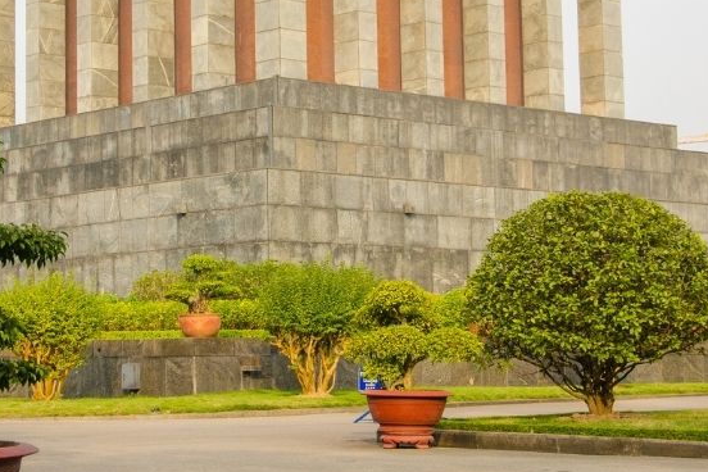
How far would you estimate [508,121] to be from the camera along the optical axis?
133ft

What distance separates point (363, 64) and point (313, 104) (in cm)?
681

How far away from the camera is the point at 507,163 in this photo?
3991 cm

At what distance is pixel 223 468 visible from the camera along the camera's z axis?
47.9 ft

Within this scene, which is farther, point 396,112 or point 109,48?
point 109,48

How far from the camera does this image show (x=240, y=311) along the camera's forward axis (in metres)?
29.6

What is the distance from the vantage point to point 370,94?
37152mm

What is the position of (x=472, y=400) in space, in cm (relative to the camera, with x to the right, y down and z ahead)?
(200, 278, 2629)

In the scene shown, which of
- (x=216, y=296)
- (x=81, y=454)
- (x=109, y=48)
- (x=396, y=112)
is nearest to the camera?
(x=81, y=454)

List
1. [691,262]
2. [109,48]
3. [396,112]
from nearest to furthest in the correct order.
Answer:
1. [691,262]
2. [396,112]
3. [109,48]

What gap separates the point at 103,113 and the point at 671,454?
25.4m

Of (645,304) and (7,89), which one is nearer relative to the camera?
(645,304)

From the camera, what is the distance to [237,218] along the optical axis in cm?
3478

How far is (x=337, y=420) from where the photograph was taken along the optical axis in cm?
2328

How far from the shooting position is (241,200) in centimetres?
3476

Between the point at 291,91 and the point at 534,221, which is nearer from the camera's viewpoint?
the point at 534,221

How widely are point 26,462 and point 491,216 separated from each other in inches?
969

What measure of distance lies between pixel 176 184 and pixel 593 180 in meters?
12.2

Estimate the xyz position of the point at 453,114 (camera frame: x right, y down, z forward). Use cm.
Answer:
(252, -308, 3886)

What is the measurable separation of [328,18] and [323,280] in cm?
1793

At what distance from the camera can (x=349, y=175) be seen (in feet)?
118

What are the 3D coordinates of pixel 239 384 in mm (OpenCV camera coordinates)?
(-2098, 2696, 28092)

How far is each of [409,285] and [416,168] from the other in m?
14.0
